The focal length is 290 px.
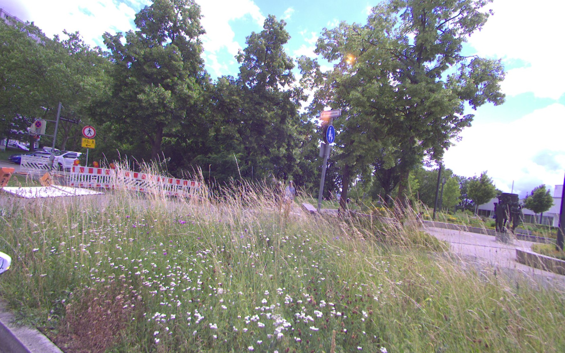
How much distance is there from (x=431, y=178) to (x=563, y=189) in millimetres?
65323

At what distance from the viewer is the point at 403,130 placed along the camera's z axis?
37.4 ft

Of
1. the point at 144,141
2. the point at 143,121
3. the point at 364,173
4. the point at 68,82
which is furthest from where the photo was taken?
the point at 68,82

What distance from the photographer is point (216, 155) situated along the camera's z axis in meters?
17.5

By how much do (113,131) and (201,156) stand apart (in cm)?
768

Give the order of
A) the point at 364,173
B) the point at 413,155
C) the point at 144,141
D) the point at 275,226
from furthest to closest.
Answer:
the point at 144,141 → the point at 364,173 → the point at 413,155 → the point at 275,226

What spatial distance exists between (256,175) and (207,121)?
4816mm

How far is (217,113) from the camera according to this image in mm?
16653

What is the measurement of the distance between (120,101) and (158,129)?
251cm

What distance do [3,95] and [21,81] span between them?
423 centimetres

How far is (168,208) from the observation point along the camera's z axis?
4510mm

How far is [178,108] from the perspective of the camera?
16369mm

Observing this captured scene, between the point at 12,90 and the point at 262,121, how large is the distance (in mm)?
32994

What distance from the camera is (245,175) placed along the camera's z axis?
18.0m

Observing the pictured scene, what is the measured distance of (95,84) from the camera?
18.3m

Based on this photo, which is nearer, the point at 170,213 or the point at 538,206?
the point at 170,213

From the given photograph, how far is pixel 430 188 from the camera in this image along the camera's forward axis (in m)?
70.1

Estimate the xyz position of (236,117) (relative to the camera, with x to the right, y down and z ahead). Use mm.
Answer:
(-2933, -3948, 17858)

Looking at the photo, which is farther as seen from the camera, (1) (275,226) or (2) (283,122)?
(2) (283,122)

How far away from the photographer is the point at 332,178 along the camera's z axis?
4860 centimetres

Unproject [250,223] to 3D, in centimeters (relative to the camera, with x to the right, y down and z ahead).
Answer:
(-65, 74, 572)

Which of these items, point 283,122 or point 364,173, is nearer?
point 364,173

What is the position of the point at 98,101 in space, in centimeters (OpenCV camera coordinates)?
(-988, -426, 1547)
